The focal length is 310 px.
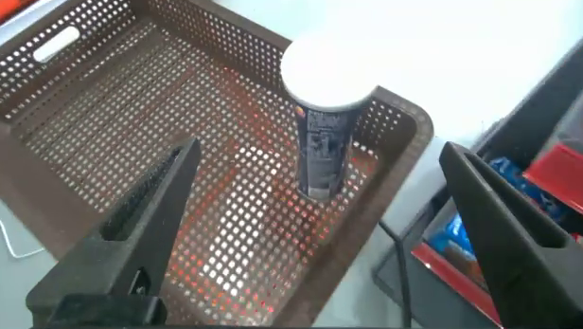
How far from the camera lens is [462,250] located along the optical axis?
21.37 inches

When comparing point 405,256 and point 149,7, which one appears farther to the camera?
point 405,256

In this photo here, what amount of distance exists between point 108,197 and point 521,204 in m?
0.427

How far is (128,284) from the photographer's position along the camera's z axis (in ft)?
0.245

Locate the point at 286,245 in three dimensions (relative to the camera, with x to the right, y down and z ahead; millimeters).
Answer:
(-4, 94, 364)

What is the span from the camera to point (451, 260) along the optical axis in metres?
0.591

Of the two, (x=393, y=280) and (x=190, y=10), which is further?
(x=393, y=280)

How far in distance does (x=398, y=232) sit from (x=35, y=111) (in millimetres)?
968

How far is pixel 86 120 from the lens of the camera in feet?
1.499

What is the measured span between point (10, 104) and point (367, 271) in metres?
0.935

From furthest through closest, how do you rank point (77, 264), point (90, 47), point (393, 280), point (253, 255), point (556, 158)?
point (393, 280) → point (90, 47) → point (253, 255) → point (556, 158) → point (77, 264)

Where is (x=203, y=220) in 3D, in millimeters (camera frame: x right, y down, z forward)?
(-106, 68, 379)

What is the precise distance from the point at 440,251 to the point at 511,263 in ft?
1.917

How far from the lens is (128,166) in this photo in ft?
1.373

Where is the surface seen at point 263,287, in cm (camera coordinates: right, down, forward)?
(-3.0, 13.7, 34.4)

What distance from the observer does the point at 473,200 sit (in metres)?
0.104

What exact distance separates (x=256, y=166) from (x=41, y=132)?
1.047ft

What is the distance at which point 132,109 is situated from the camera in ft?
1.509

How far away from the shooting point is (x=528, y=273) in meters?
0.077

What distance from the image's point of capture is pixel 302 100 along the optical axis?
0.678 feet

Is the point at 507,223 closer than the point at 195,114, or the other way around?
the point at 507,223

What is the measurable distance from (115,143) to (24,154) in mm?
118

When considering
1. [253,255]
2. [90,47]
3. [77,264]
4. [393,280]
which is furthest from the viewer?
[393,280]
